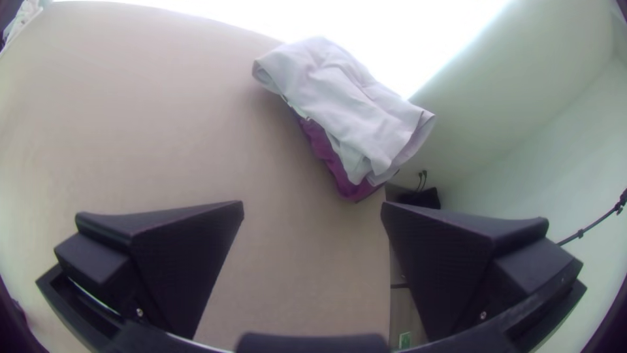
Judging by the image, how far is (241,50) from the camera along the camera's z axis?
0.42 metres

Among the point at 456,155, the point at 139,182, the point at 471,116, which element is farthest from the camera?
the point at 456,155

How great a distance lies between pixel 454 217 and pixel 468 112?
1.09 meters

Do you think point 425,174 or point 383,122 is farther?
point 425,174

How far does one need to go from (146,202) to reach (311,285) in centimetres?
23.5

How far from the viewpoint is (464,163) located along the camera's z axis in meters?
1.23

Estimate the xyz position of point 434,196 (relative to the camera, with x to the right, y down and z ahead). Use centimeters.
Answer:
(91.9, 35.5, 151.3)

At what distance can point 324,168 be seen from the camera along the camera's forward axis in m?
0.36

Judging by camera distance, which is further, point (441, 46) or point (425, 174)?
point (425, 174)

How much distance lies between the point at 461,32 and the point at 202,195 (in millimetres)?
866

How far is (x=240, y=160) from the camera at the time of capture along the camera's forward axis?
30.5 cm

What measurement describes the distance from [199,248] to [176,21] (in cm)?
53.7

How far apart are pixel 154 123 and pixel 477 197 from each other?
1731 millimetres

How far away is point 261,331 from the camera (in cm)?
19.7

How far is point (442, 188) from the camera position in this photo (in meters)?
1.52

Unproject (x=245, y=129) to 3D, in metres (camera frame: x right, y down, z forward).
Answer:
(-0.106, -0.032, 0.334)

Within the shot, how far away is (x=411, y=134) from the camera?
301 mm

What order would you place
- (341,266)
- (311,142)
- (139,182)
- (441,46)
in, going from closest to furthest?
(139,182) → (341,266) → (311,142) → (441,46)

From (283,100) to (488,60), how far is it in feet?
2.71

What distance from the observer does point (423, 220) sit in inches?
2.73

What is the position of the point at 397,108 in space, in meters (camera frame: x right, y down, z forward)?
(0.133, -0.067, 0.339)

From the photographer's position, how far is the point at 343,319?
24.3cm
